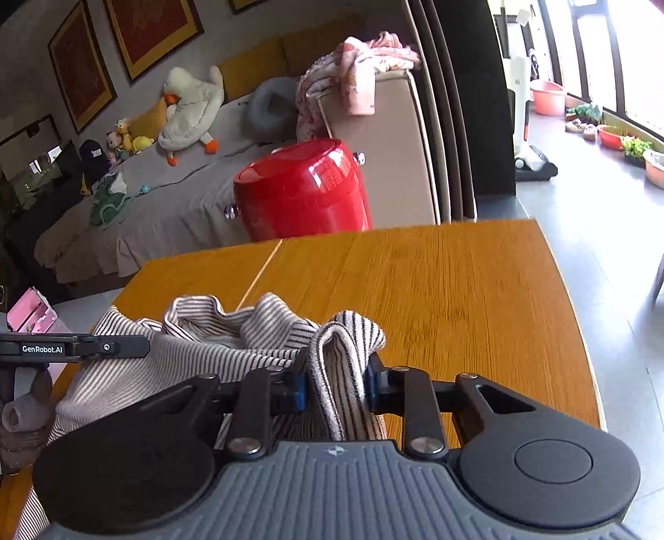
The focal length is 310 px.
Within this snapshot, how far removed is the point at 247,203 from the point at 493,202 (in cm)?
115.1

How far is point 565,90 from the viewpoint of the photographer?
2.102m

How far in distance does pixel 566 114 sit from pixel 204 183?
10.663 ft

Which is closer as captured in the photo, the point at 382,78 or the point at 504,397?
the point at 504,397

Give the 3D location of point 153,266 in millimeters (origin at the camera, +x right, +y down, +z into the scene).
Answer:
(-284, -23, 422)

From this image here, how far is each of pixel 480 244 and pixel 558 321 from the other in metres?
0.102

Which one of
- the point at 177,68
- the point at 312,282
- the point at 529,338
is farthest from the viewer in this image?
the point at 177,68

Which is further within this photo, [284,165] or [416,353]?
[284,165]

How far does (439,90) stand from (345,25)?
797 millimetres

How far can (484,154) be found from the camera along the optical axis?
1.093m

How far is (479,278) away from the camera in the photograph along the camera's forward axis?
213 millimetres

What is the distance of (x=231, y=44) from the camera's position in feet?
4.115

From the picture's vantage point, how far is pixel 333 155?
526 mm

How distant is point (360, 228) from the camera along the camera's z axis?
603mm

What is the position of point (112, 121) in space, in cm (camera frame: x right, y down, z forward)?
(-170.0, -122.2, 165.9)

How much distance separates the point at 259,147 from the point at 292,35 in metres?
0.643

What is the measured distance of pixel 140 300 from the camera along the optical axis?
0.349 metres

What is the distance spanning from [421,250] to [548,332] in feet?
0.427

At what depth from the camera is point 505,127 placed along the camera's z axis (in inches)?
40.80

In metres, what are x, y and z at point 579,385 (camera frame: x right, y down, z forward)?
(0.135, 0.058, 0.125)

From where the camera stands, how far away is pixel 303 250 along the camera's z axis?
0.315 metres

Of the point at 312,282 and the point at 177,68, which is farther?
the point at 177,68

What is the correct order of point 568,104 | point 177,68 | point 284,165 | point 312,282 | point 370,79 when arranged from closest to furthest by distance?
point 312,282
point 284,165
point 370,79
point 177,68
point 568,104
